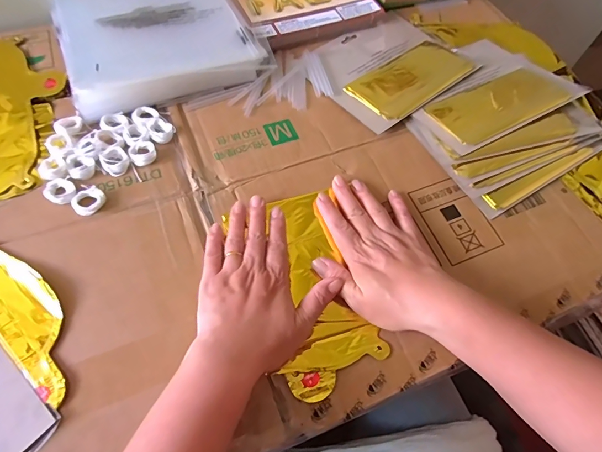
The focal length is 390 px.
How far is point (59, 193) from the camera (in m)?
0.373
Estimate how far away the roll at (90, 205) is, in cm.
37.7
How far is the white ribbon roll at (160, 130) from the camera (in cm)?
42.8
